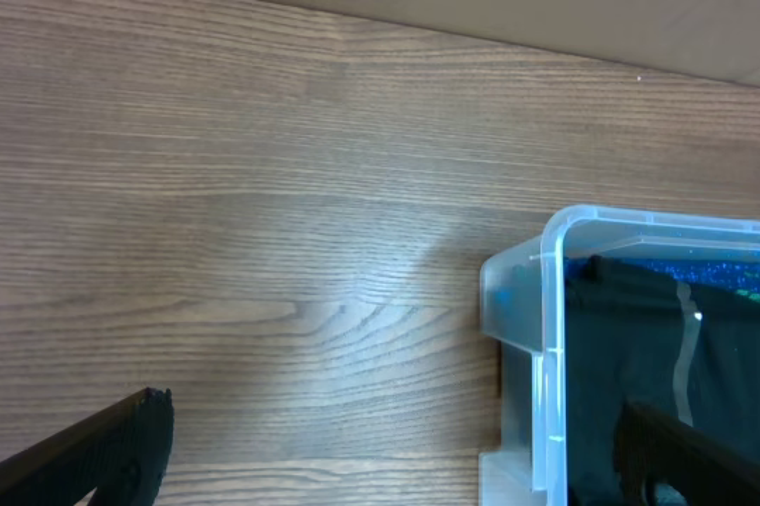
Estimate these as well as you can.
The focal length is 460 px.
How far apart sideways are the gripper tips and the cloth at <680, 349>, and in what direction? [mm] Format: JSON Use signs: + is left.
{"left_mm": -220}
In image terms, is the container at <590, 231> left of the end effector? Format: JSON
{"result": false}
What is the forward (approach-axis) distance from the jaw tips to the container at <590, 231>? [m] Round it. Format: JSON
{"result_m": 0.21}
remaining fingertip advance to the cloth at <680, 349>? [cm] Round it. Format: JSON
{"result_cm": 21}
